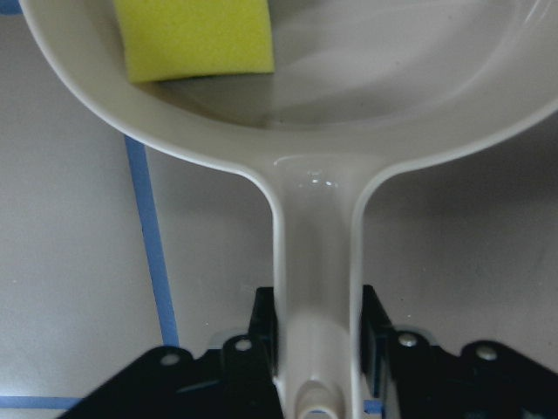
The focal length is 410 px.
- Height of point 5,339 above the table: 0.0 inches
